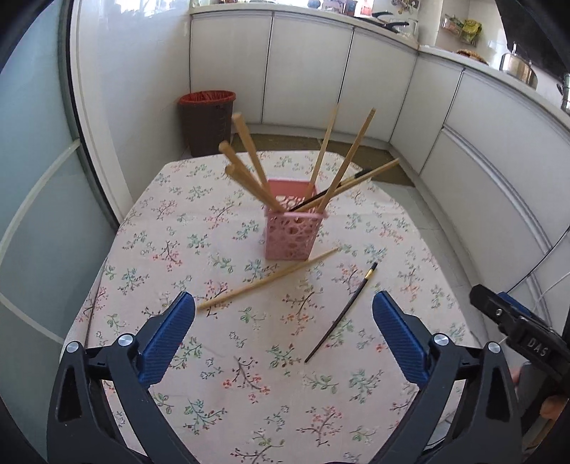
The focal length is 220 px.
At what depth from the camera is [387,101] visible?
1005 mm

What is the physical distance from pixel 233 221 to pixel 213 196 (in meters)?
0.08

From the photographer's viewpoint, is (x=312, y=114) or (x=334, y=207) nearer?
(x=334, y=207)

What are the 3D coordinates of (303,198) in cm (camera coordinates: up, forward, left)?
(5.1, 32.3, -2.8)

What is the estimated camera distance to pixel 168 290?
0.905 feet

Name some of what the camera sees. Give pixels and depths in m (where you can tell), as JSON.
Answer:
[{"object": "loose dark chopstick", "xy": [342, 312], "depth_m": 0.285}, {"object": "pink perforated holder", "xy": [291, 232], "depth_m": 0.287}, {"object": "loose wooden chopstick", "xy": [267, 280], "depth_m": 0.308}, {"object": "table", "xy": [249, 392], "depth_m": 0.205}, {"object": "red liner", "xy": [208, 96]}]

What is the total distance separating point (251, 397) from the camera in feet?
0.66

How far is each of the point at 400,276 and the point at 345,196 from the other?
210mm

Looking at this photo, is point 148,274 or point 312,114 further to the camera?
point 312,114

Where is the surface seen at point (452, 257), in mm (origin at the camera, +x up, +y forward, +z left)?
(-105, 741, -722)

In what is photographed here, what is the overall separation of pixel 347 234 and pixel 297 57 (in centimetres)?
97.8

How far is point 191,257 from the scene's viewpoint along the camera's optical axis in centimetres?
31.8

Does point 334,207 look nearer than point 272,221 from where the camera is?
No

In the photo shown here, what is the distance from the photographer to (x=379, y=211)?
0.45 meters

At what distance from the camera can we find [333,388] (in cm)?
21.7

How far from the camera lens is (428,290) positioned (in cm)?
32.2

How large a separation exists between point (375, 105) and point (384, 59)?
0.30 metres

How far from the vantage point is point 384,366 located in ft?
0.78
